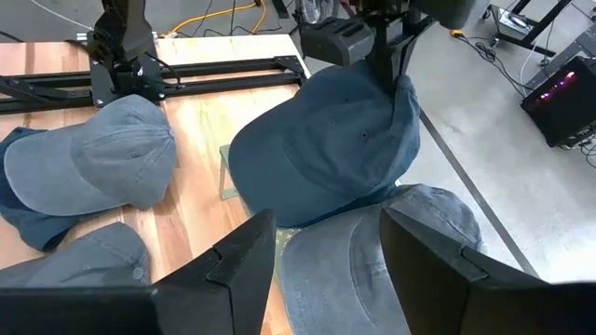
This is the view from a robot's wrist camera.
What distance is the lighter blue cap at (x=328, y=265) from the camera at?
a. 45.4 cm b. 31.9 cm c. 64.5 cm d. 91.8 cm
b. 31.9 cm
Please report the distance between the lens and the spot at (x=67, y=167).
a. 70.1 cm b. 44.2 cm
b. 44.2 cm
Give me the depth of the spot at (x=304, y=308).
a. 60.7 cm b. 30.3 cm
b. 30.3 cm
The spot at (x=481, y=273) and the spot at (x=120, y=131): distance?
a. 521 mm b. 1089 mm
a. 521 mm
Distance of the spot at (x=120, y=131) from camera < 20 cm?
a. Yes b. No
b. No
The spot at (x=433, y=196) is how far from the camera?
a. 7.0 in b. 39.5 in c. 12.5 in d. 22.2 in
c. 12.5 in
